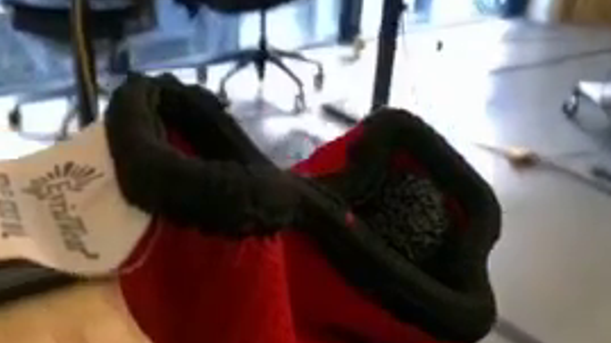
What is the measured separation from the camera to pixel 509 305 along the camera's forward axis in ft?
7.097

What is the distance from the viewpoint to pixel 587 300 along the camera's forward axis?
2.209 metres

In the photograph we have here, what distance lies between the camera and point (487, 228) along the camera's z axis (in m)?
0.100

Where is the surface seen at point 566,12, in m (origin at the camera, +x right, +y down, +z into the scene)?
(1.621, -0.988, 4.998)

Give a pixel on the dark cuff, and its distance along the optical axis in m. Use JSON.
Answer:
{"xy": [450, 305], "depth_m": 0.088}

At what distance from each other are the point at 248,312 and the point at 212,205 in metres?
0.011

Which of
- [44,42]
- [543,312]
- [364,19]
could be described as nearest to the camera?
[543,312]

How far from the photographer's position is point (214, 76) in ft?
12.234

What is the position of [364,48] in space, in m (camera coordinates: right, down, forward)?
(0.315, -0.687, 4.347)

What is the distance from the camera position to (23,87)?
3475 mm

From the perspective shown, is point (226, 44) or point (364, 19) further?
point (364, 19)

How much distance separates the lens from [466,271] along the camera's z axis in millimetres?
93

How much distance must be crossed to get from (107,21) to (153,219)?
2779mm

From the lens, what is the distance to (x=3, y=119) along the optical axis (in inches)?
128.14

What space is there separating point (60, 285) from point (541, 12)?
194.28 inches

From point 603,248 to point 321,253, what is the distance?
2615 mm

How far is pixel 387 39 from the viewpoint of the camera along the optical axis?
322.6cm

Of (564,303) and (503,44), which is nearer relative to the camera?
(564,303)
